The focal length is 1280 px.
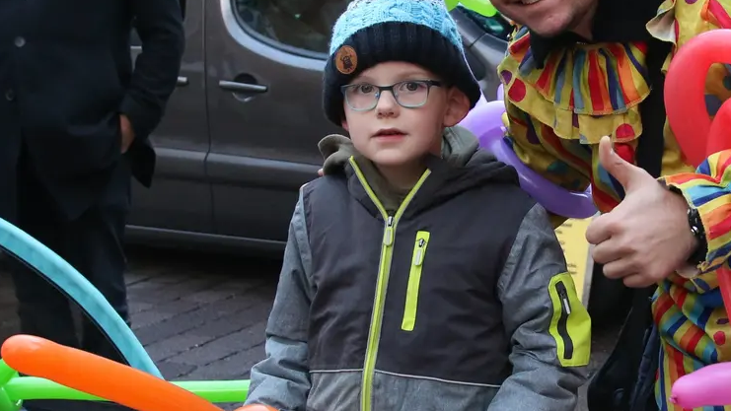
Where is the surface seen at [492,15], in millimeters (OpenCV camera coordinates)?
(300, -449, 2992)

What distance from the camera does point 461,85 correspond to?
7.19 feet

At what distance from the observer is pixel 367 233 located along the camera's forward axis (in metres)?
2.15

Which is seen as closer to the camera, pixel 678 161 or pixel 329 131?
pixel 678 161

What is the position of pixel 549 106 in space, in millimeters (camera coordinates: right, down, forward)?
(314, -168, 2157)

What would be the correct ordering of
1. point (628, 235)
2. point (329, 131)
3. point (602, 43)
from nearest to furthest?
point (628, 235) → point (602, 43) → point (329, 131)

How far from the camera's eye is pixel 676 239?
175cm

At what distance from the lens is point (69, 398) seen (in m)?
2.98

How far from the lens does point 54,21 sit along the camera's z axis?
3973mm

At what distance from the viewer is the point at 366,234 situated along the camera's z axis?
7.05 ft

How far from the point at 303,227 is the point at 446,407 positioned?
1.35 feet

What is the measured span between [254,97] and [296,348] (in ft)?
13.0

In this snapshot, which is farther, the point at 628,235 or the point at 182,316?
the point at 182,316

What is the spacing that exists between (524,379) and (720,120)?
52cm

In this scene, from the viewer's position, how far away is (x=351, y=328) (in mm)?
2121

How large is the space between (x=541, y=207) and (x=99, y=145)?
2159 millimetres

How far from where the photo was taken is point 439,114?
7.09 ft

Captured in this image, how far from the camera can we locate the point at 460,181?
2.14 meters

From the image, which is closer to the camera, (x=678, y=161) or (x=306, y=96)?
(x=678, y=161)

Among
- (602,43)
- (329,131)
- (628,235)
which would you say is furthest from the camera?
(329,131)

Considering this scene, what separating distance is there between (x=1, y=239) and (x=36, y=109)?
0.71 meters

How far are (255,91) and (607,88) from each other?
4.15m

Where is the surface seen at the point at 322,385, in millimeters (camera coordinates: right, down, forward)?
(-72, 302, 2151)
